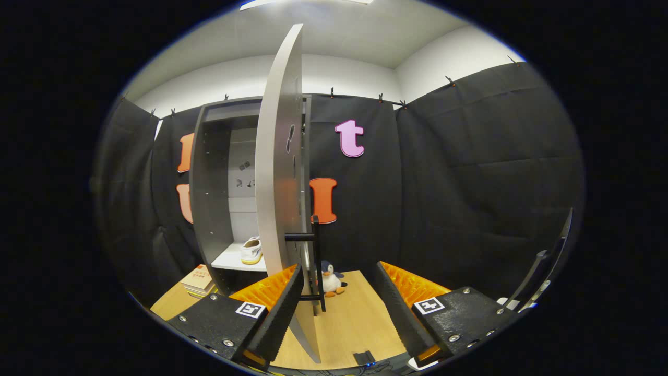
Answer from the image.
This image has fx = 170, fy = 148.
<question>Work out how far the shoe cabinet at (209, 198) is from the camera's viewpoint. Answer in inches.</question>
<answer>18.6</answer>
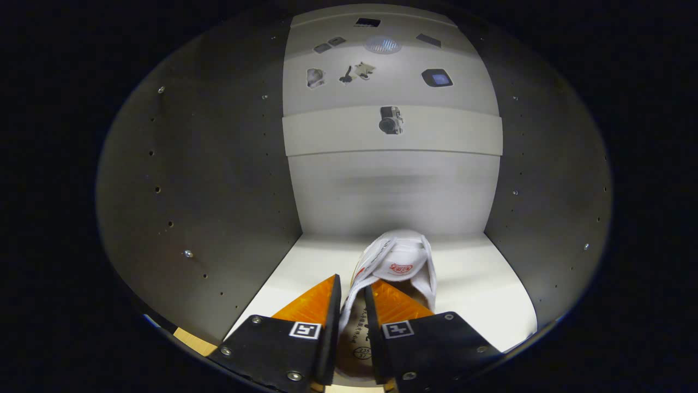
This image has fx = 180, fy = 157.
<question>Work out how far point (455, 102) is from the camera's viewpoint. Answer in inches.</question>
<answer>7.4</answer>
